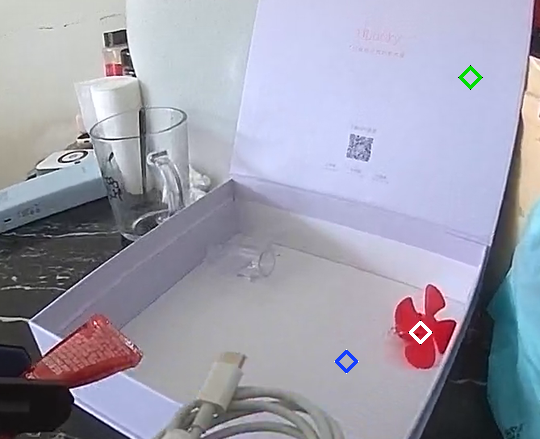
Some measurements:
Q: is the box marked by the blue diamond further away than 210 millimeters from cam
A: Yes
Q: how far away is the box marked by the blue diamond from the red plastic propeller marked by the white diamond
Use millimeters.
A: Approx. 52 millimeters
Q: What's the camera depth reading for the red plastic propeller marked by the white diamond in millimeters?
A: Approx. 306 millimeters
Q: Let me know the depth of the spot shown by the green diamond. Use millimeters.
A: Approx. 330 millimeters
